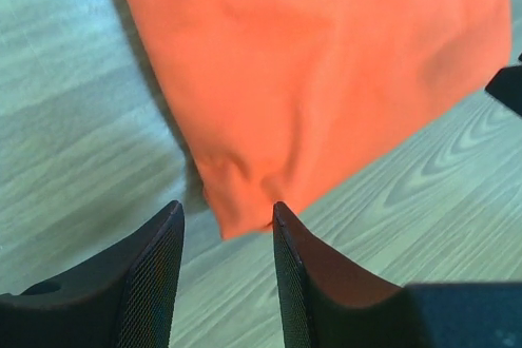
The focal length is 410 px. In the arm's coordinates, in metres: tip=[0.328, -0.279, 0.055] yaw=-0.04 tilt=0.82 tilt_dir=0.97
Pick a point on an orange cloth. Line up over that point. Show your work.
Orange cloth: at (311, 29)
Spot straight below the gripper: (183, 184)
Gap right in the image ≈ 0.047 m
Gap up in the image ≈ 0.066 m
Image right, in the arm's axes = (cos(yaw), sin(yaw)) = (cos(-0.04), sin(-0.04)) = (0.999, -0.040)
Image up, in the arm's axes = (-sin(yaw), cos(yaw)) = (0.040, 0.999)
Move = gap right × image right + gap up × image up = 0.047 × (0.999, -0.040) + 0.066 × (0.040, 0.999) = (0.050, 0.064) m
New position = tip + move = (0.328, -0.279) + (0.050, 0.064) = (0.378, -0.215) m
Length of the move = √(0.050² + 0.064²) = 0.081 m
Lined up before moving (within 0.02 m)? 0.081 ≥ 0.02, so no
